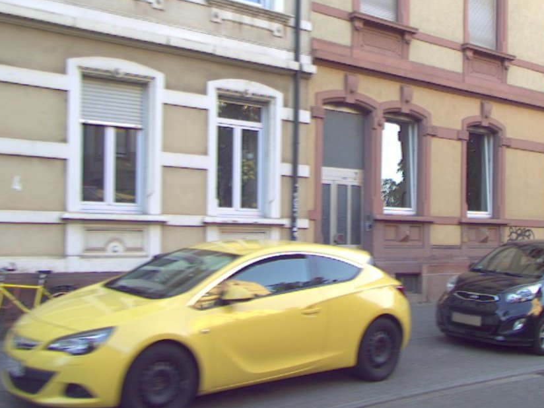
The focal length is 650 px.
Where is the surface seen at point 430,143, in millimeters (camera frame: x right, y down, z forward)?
(3436, -1254, 14195)

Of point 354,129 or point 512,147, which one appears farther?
point 512,147

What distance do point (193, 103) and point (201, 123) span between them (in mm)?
338

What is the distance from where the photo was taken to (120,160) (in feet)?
37.6

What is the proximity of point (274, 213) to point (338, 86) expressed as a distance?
9.32 ft

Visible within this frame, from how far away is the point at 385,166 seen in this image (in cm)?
1592

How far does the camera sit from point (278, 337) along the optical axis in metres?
6.16

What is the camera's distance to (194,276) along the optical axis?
574 centimetres

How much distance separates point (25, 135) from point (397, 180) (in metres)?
9.11

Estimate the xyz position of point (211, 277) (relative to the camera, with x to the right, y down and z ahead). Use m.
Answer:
(-0.58, 0.68, 6.24)

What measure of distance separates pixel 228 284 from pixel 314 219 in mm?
6624

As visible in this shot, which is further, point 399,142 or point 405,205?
point 399,142

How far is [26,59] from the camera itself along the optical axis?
9.24m

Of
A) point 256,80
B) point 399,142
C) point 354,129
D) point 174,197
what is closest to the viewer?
point 174,197

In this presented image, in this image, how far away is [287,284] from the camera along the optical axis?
638 centimetres

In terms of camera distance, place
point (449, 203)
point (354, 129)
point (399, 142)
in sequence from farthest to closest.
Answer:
1. point (399, 142)
2. point (449, 203)
3. point (354, 129)

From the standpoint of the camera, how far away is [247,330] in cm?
588

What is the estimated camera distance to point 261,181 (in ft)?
38.6

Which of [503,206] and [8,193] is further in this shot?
[503,206]

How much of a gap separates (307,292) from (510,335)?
361 centimetres

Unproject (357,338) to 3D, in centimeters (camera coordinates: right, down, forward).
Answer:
(89, 135, 673)

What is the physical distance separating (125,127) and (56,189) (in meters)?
2.06

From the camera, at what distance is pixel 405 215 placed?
13673 millimetres
